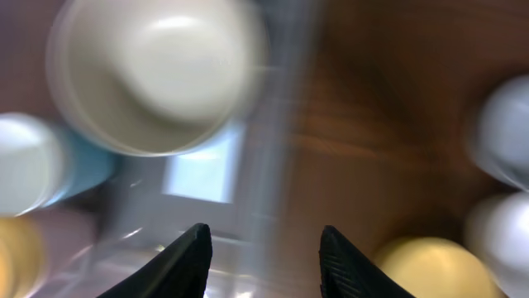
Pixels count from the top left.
What's the depth of the large bowl near (154, 62) in this frame?
Answer: Close to 11 in.
how much sideways and how much vertical for the gripper to target the large bowl near (154, 62)
Answer: Adjust 5 in left and 1 in up.
